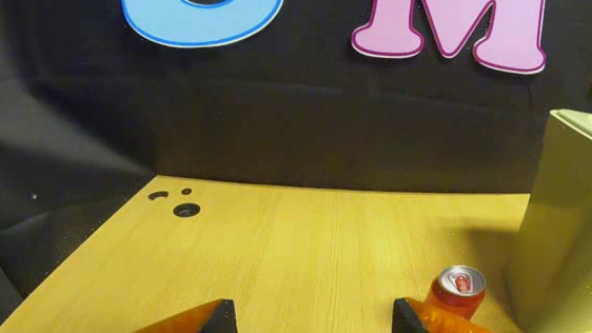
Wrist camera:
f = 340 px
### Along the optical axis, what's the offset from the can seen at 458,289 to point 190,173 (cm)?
39.0 centimeters

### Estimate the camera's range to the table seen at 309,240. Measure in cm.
54.7 centimeters

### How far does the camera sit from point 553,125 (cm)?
33.0 centimeters

